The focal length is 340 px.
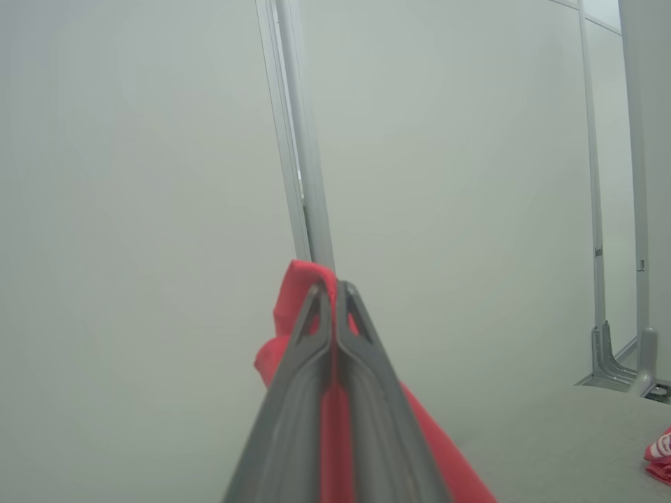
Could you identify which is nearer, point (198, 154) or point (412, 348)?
point (198, 154)

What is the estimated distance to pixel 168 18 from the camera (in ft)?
1.759

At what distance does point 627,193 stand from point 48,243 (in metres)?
1.513

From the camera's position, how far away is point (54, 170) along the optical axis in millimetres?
457

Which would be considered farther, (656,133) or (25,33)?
(656,133)

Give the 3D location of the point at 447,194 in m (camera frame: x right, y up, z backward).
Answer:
(0.265, 0.135, -0.812)

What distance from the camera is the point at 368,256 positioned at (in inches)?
27.91

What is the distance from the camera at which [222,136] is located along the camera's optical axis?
22.56 inches

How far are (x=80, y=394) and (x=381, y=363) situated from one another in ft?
1.816

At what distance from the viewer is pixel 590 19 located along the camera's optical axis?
1083 mm

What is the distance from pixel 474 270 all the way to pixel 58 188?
0.831m

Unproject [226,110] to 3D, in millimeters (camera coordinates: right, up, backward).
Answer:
(-182, 235, -577)

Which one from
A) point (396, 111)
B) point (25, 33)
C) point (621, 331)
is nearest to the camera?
point (25, 33)

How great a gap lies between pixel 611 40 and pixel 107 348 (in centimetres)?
165.0

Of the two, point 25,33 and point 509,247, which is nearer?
point 25,33

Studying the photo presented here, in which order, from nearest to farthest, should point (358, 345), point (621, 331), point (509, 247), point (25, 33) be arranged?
point (358, 345), point (25, 33), point (509, 247), point (621, 331)

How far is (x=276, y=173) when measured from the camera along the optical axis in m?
0.618

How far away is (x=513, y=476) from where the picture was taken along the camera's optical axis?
0.401m

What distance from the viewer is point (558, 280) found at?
3.329 ft

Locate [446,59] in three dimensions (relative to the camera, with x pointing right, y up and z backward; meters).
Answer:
(0.262, 0.454, -0.816)

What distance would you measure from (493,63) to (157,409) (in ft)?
3.521

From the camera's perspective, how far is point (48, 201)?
0.451 meters

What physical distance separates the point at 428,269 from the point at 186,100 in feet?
1.903
